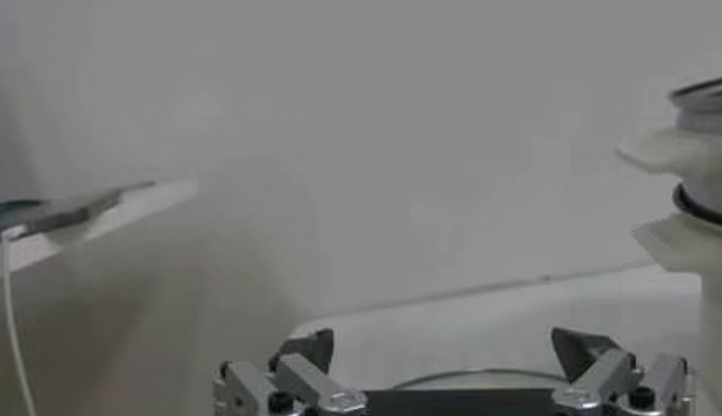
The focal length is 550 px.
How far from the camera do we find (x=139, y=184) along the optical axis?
0.760m

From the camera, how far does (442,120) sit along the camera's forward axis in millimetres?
662

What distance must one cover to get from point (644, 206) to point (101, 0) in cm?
72.5

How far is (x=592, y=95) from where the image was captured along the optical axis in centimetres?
62.0

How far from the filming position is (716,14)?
573 millimetres

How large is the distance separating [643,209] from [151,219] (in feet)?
2.103

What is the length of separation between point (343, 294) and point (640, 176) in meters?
0.403

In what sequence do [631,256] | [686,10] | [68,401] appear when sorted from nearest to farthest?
[686,10] < [631,256] < [68,401]

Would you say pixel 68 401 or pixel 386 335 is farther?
pixel 68 401

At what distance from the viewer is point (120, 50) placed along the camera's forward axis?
73.2cm

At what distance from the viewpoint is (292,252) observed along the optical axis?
2.422ft

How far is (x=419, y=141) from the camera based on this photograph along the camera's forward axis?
0.674 m

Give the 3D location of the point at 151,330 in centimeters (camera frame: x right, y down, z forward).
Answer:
(-29.7, 17.5, 80.6)

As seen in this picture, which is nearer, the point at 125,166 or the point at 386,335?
the point at 386,335

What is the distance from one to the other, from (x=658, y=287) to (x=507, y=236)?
183mm

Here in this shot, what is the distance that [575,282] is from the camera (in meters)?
0.643

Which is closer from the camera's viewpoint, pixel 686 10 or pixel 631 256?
pixel 686 10

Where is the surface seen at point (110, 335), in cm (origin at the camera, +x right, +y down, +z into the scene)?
(-36.0, 18.5, 82.1)

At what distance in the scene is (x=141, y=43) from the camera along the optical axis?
2.376ft

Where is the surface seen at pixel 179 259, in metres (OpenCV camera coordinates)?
(-0.246, 0.071, 0.774)

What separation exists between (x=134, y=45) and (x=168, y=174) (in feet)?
0.552

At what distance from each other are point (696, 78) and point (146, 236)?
2.379 feet

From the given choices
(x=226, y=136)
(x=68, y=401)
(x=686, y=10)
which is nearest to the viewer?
(x=686, y=10)
